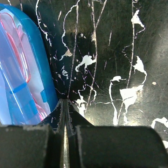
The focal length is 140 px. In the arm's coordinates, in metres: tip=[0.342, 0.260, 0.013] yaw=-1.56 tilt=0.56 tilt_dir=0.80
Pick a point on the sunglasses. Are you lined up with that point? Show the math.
Sunglasses: at (19, 63)
Going straight down, the gripper lands at: (66, 101)
Gap right in the image ~ -0.020 m
Gap up in the image ~ 0.053 m
Image right, in the arm's axes = (cos(yaw), sin(yaw)) = (cos(-1.56), sin(-1.56)) = (0.011, -1.000)
Image up, in the arm's axes = (-sin(yaw), cos(yaw)) = (1.000, 0.011)
Move = gap right * image right + gap up * image up = -0.020 * (0.011, -1.000) + 0.053 * (1.000, 0.011) = (0.053, 0.021) m
New position = tip + move = (0.342, 0.260) + (0.053, 0.021) = (0.395, 0.281) m
Length of the move = sqrt(0.053**2 + 0.021**2) = 0.057 m
Lined up (within 0.02 m)? 0.057 >= 0.02, so no
